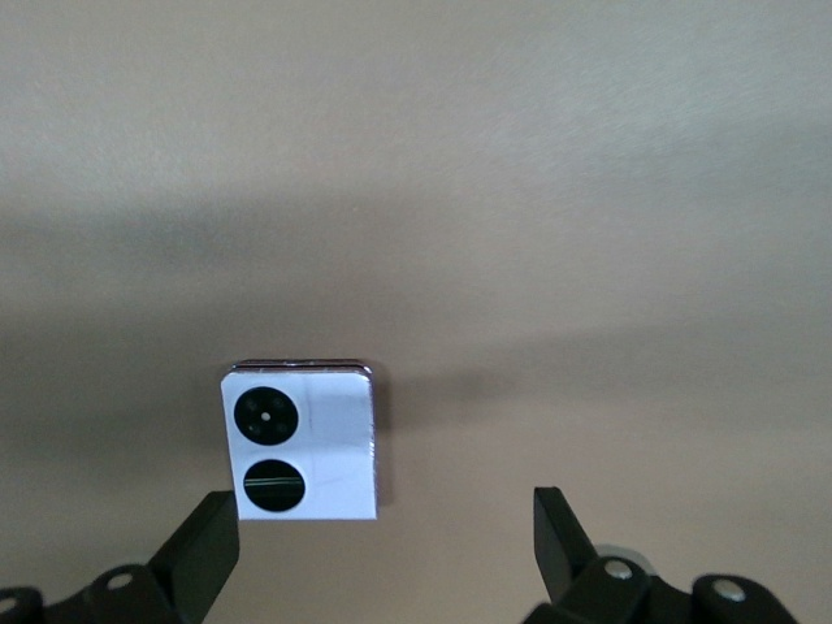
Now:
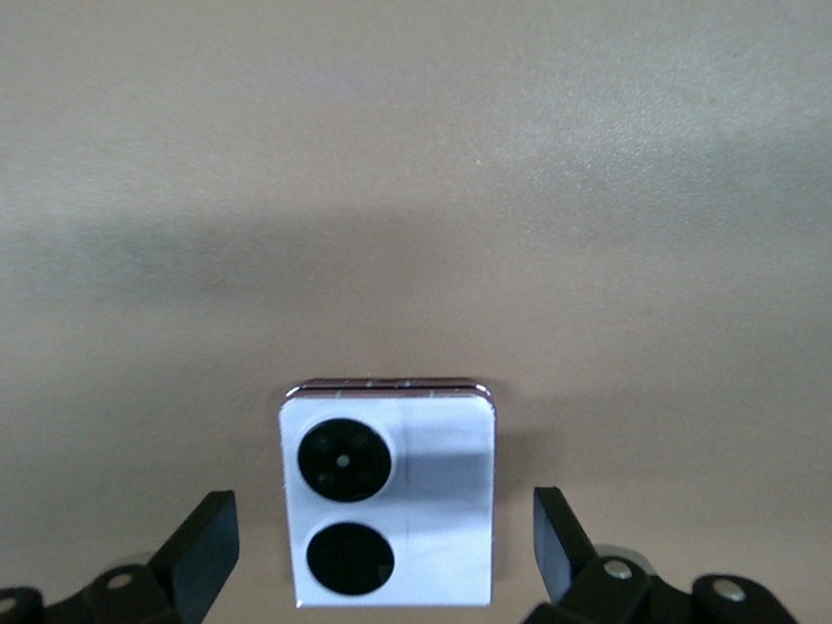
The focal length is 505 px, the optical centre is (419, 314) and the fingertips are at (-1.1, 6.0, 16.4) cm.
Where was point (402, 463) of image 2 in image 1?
[306, 418]
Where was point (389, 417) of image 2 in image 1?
[296, 387]
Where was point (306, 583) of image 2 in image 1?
[244, 502]
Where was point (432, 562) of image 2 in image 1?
[331, 488]
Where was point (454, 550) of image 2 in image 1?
[346, 480]
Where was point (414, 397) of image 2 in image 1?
[312, 372]
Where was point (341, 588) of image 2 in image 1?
[269, 506]
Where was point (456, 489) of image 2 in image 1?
[346, 436]
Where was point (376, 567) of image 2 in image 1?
[292, 491]
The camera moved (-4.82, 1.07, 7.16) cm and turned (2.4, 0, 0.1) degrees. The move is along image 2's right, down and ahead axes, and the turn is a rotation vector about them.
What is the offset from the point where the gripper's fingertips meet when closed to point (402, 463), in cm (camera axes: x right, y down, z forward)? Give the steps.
Match in image 1: (306, 418)
Lens distortion: small
Corrected for the turn = (306, 418) rotated by (-2.4, 0, -0.1) degrees = (305, 440)
Shift in x = 305 - 402 = -97 px
Pixels from centre = 305 - 419 = -114 px
Depth = (focal length * move right - pixels from centre * move ahead) / shift = (505 * (-4.82) - (-114) * 7.16) / (-97) = (-2434.1 - (-816.24)) / (-97) = -1617.86 / (-97) = 16.7 cm
Right of the camera = (x - centre x) * depth / focal length = (402 - 419) * 16.7 / 505 = -0.6 cm
Down from the camera = (y - centre y) * depth / focal length = (463 - 314) * 16.7 / 505 = 4.9 cm
From the fingertips = (right, down, depth) - fingertips = (-0.6, 4.9, 16.7) - (-1.1, 6.0, 16.4) = (0.5, -1.1, 0.3) cm
Between the fingers? yes
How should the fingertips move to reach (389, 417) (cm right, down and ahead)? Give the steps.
Match in image 1: (296, 387)
Lens distortion: small
Corrected for the turn = (296, 387) rotated by (-2.4, 0, -0.1) degrees = (295, 409)
Shift in x = 295 - 389 = -94 px
Pixels from centre = 295 - 419 = -124 px
Depth = (focal length * move right - pixels from centre * move ahead) / shift = (505 * (-4.82) - (-124) * 7.16) / (-94) = (-2434.1 - (-887.84)) / (-94) = -1546.26 / (-94) = 16.4 cm
Right of the camera = (x - centre x) * depth / focal length = (389 - 419) * 16.4 / 505 = -1.0 cm
Down from the camera = (y - centre y) * depth / focal length = (417 - 314) * 16.4 / 505 = 3.3 cm
From the fingertips = (right, down, depth) - fingertips = (-1.0, 3.3, 16.4) - (-1.1, 6.0, 16.4) = (0.1, -2.7, 0.0) cm
Between the fingers? no
